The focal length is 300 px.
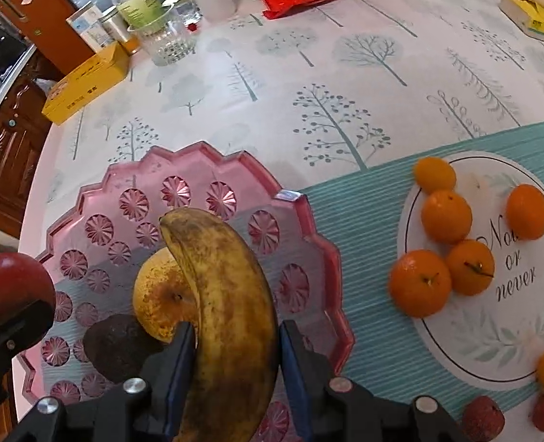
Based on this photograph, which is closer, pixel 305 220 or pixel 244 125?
pixel 305 220

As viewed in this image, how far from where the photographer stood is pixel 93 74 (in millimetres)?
402

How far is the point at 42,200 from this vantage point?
0.360 metres

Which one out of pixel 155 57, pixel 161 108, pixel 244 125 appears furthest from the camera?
pixel 155 57

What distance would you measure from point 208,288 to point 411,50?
0.377m

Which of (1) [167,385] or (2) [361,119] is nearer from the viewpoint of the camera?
(1) [167,385]

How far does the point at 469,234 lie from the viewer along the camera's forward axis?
202 mm

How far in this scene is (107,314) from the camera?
0.751 feet

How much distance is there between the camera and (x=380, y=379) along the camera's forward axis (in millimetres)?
175

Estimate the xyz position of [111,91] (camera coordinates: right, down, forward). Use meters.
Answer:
(-0.273, -0.238, 0.430)

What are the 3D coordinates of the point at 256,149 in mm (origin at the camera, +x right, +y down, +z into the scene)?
(-14, -70, 283)

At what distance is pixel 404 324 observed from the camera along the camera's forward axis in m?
0.188

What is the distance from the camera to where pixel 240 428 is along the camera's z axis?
0.286ft

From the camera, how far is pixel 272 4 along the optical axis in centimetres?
37.2

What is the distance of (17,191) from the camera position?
3.179ft

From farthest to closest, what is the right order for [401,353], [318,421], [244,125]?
[244,125]
[401,353]
[318,421]

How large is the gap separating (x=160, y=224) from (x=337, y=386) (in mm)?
114

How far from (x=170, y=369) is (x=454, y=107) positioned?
0.333m

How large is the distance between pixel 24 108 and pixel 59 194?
136.9cm

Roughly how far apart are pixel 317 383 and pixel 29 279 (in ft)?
0.532

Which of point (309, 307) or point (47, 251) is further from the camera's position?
point (47, 251)

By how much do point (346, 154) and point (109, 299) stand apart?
254 millimetres

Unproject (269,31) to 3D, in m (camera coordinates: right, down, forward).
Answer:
(0.006, -0.290, 0.382)
